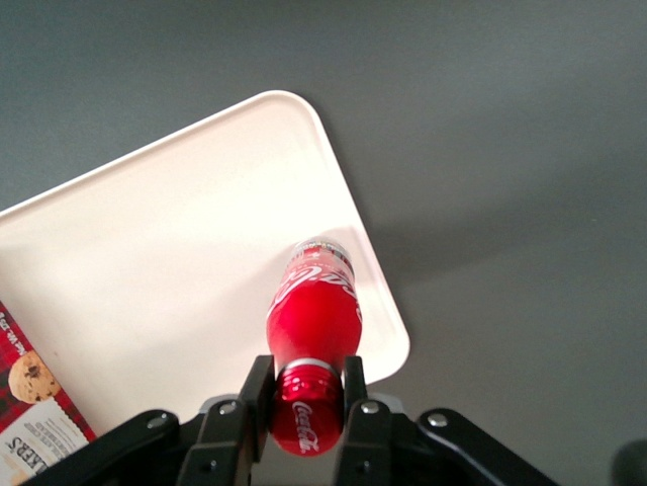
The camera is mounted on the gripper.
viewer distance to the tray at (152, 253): 324mm
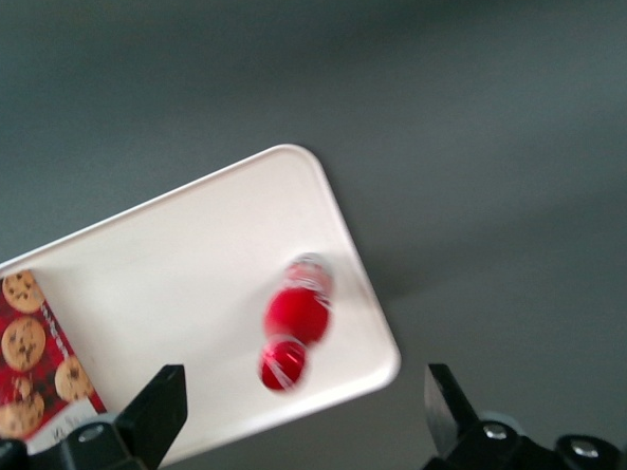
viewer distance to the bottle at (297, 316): 276mm
